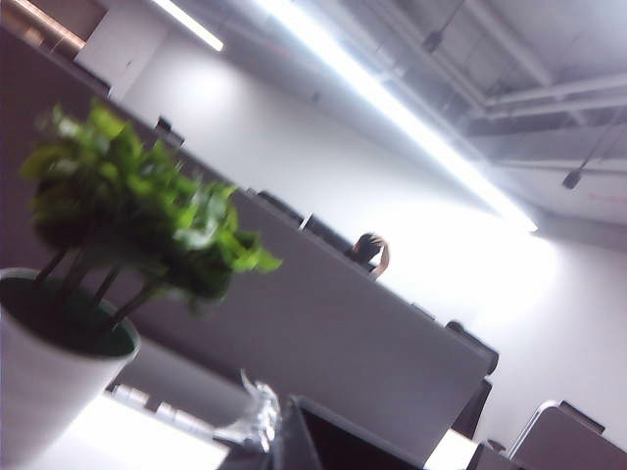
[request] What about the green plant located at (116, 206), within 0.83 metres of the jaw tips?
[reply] Yes
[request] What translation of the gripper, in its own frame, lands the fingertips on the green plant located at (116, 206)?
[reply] Left 0.172 metres, down 0.086 metres, forward 0.286 metres
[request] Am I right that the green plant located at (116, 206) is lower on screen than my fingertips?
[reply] No
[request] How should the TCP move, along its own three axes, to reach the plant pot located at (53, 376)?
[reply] Left 0.230 metres, down 0.221 metres, forward 0.219 metres
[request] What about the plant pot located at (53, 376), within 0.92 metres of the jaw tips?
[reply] Yes
